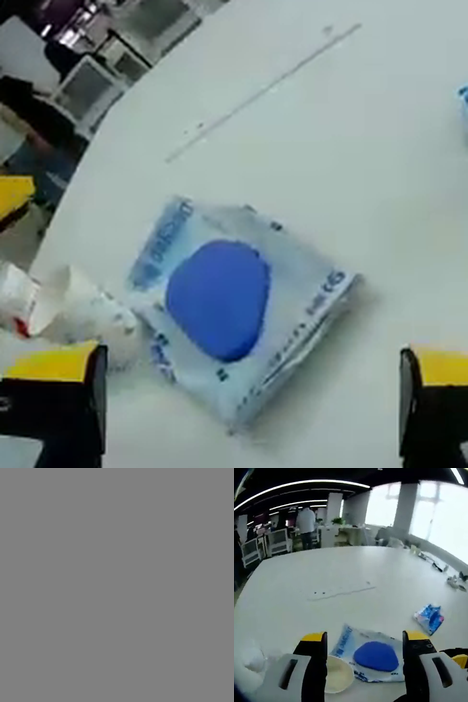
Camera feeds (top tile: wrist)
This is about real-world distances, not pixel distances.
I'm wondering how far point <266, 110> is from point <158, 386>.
11.1 in
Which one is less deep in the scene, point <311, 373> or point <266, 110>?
Point <311, 373>
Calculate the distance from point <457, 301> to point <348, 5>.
15.3 in
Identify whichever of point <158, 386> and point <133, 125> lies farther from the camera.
Point <133, 125>
